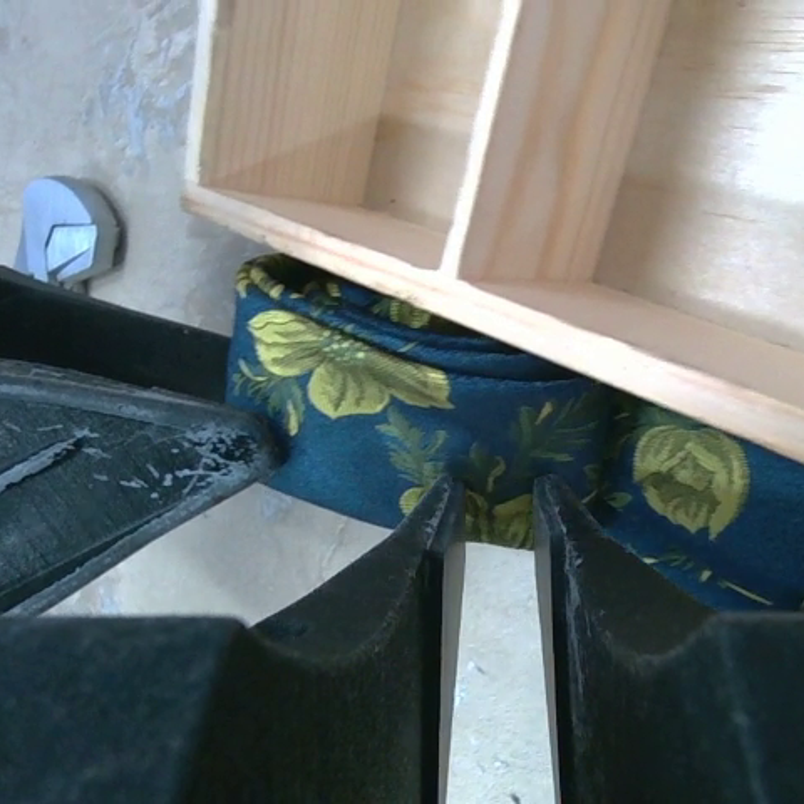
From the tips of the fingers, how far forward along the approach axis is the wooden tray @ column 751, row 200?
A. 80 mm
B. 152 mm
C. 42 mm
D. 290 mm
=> C.
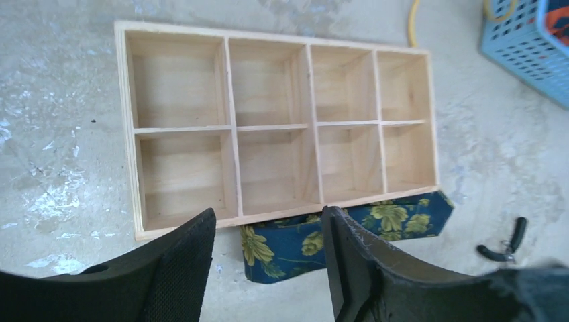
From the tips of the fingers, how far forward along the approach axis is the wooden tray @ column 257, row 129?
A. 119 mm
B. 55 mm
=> A.
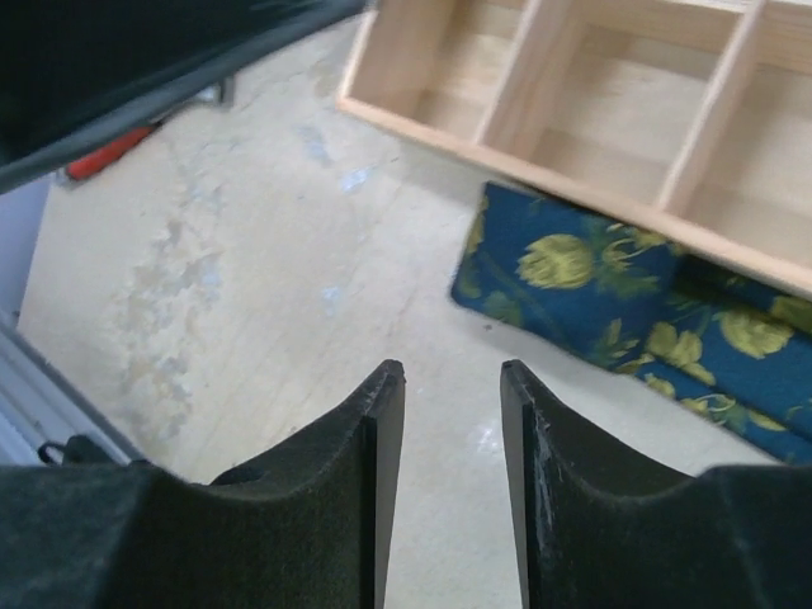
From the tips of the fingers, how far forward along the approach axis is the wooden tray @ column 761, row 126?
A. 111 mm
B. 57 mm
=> A.
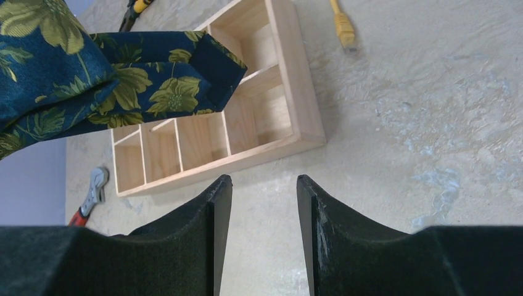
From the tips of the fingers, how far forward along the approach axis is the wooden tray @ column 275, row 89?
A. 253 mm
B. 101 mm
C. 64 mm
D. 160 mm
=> D.
